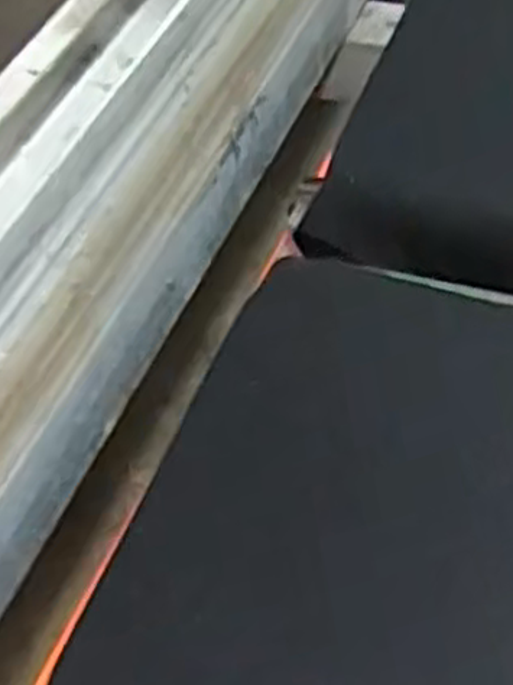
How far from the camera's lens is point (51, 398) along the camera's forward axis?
33.7cm

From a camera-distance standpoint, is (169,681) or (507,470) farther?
(507,470)

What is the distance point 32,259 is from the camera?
36.0 centimetres

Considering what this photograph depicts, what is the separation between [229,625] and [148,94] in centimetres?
23.6

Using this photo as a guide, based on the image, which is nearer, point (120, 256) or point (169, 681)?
point (169, 681)

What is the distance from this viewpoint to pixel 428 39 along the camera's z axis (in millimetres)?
426

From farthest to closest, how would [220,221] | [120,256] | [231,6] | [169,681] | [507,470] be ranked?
[231,6] > [220,221] > [120,256] > [507,470] > [169,681]

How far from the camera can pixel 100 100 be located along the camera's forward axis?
393mm

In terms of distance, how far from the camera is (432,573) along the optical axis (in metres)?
0.265

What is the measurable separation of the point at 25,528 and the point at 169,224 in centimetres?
13.3

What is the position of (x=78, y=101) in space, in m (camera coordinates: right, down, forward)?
(-0.065, -0.087, 0.387)

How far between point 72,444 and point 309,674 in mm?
129

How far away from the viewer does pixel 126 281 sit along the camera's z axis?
373 mm

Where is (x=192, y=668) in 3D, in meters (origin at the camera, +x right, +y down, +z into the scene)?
(-0.016, 0.084, 0.254)

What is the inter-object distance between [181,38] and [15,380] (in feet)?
0.569

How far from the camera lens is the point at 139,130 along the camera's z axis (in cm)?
41.2

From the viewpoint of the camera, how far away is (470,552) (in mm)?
268

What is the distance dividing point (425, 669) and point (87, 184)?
22.0 cm

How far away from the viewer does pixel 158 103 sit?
0.422m

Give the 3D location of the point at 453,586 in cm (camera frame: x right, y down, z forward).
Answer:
(5.2, 6.5, 26.2)

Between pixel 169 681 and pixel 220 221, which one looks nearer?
pixel 169 681

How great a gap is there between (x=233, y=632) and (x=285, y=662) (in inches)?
0.64

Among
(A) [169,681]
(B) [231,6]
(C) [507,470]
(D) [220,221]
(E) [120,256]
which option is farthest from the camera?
(B) [231,6]
